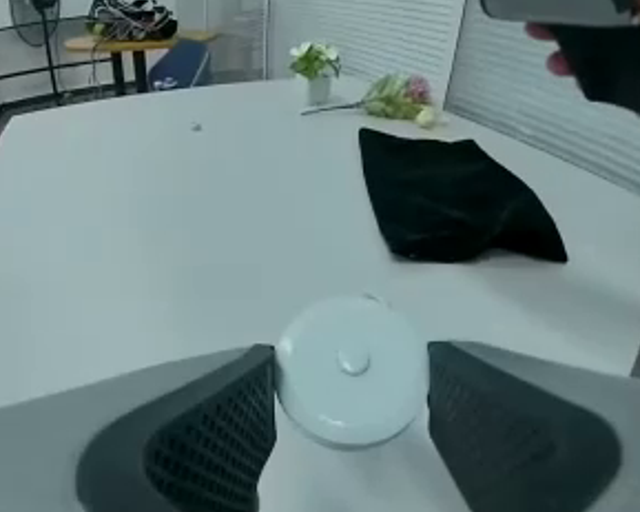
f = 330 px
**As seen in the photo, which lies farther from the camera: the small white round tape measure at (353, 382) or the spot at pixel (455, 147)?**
The spot at pixel (455, 147) is farther.

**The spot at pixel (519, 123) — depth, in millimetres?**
It's 671 mm away.

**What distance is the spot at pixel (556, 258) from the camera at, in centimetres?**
Estimated at 34.9 cm.

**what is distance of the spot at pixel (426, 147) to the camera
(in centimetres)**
Approximately 56.8 cm.

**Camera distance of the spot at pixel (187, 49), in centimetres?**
116.9 cm from the camera.

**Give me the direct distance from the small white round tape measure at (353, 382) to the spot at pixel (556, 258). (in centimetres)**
roughly 35.7 cm

